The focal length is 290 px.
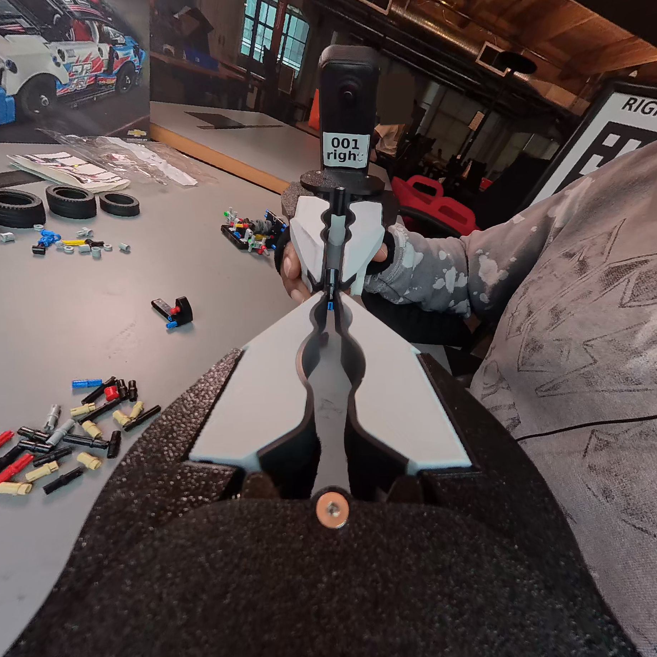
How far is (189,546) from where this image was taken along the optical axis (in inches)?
1.88

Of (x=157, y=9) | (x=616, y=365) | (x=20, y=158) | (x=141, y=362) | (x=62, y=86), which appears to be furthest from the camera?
(x=157, y=9)

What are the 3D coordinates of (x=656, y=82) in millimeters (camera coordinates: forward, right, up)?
(510, 599, 450)

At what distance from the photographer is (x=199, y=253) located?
375 millimetres

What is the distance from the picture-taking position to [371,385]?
0.273ft

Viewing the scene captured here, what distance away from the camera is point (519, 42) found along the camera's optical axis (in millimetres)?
4517

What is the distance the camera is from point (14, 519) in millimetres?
144

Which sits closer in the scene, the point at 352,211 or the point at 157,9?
the point at 352,211

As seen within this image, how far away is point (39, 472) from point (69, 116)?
1.897 feet

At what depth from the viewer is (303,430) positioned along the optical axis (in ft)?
0.233

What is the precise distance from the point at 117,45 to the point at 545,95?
21.655 feet

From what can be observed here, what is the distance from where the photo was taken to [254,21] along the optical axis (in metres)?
3.951

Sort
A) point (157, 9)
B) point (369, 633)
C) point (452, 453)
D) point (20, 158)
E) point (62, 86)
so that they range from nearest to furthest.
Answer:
point (369, 633) → point (452, 453) → point (20, 158) → point (62, 86) → point (157, 9)

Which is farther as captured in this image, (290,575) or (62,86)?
(62,86)

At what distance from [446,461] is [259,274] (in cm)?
36.1

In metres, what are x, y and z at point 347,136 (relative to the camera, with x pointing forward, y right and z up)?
(0.235, 0.017, 0.159)

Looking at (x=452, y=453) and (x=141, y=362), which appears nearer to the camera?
(x=452, y=453)

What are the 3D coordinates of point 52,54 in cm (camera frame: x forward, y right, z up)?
(40.6, -39.0, 38.9)

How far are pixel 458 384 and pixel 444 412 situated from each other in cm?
1.3

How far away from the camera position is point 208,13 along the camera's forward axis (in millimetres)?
3395

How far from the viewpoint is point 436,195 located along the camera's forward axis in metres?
1.278

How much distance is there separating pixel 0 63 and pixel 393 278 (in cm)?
57.4

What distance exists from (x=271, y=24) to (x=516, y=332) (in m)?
5.978
